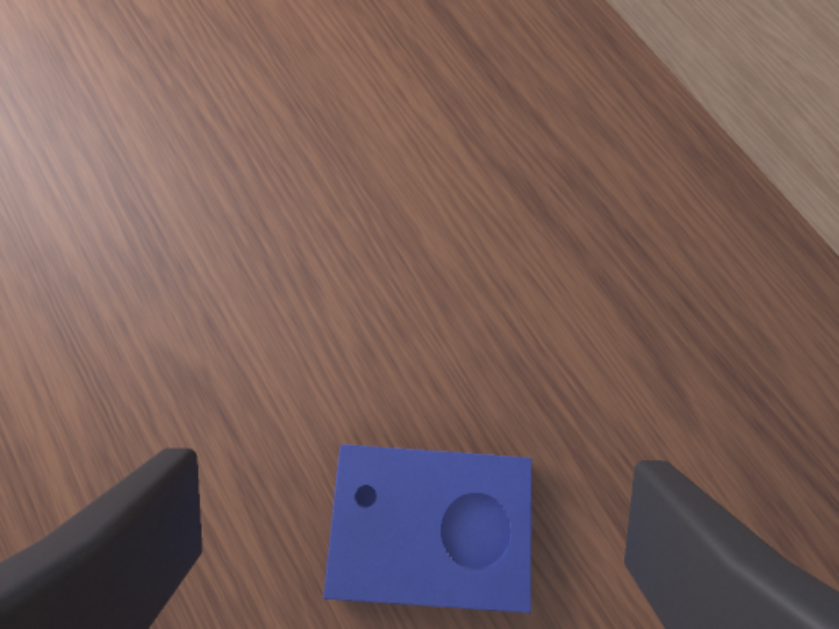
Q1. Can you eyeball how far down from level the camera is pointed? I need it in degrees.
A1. 75°

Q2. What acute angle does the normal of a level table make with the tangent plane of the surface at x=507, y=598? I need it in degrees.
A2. 90°

